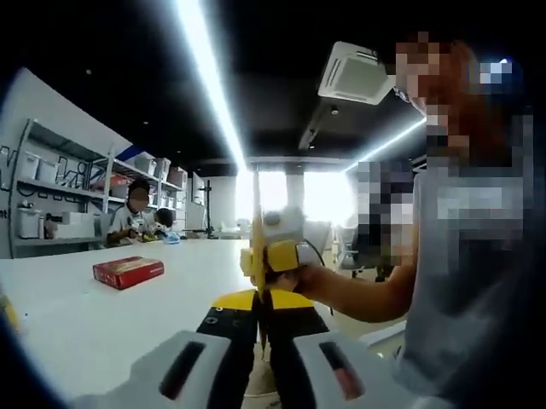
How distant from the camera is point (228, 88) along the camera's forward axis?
6.733 ft

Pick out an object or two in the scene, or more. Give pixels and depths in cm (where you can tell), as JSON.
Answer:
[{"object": "red box", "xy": [128, 272], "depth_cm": 38.1}, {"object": "wide white table", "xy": [102, 315]}]

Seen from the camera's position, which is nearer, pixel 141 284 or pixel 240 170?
pixel 141 284

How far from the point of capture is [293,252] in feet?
0.514

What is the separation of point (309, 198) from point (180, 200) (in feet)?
11.816

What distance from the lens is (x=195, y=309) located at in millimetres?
326

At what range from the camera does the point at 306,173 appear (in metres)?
5.233

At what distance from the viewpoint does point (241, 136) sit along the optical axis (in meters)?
3.566

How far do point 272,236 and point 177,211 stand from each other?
468.9 centimetres

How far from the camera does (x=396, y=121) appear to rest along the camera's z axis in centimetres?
240.7

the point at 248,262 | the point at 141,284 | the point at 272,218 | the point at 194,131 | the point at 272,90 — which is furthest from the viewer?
the point at 194,131

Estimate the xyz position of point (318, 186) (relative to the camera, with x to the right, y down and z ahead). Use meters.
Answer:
(1.520, -0.590, 5.140)

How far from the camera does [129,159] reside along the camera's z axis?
2766mm

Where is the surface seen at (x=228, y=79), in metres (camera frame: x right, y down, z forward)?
(-0.507, -1.648, 1.876)

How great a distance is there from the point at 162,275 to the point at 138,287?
149mm

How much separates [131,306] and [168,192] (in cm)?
433.5

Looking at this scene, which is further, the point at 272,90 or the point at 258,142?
the point at 258,142

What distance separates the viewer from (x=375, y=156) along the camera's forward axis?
4.006 meters
